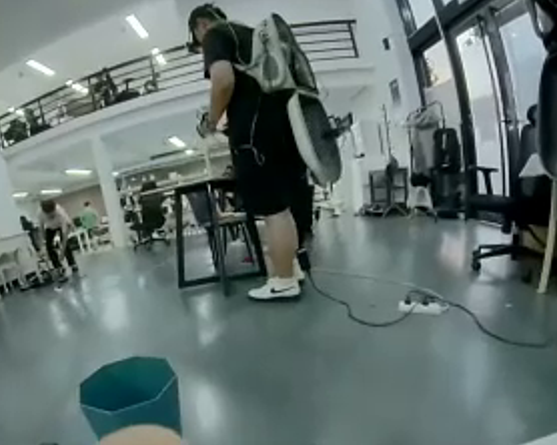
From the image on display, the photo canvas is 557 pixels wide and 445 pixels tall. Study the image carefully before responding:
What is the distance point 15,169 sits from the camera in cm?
542.6

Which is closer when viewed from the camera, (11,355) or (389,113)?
(11,355)

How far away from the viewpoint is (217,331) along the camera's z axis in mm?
1481

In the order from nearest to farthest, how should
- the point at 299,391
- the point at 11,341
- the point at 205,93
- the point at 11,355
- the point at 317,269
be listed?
the point at 299,391 → the point at 11,355 → the point at 11,341 → the point at 317,269 → the point at 205,93

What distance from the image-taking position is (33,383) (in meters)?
0.982

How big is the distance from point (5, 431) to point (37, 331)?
1.218 meters

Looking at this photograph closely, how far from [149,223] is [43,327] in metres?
3.428

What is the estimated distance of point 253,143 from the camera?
162.0cm

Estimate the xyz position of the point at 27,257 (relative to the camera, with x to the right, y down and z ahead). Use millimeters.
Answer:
(-3620, 330, 3425)

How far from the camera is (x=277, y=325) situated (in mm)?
1522

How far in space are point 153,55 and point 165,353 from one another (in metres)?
6.171

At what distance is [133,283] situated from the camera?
2.685 meters

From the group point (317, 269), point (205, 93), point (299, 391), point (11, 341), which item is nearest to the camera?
point (299, 391)

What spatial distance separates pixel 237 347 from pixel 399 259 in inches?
69.13

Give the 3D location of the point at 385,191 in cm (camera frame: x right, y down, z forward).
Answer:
(186.5, -56.8, 562.4)

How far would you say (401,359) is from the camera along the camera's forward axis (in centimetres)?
113.5

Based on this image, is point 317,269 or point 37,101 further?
point 37,101

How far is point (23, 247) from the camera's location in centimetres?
334.9

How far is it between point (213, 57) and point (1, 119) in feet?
24.262

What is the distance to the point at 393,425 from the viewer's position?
0.793 metres

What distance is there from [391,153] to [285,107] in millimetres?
4349

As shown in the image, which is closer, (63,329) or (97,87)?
(63,329)

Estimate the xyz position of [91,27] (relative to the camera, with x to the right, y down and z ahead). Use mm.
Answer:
(-3609, -4569, 5559)
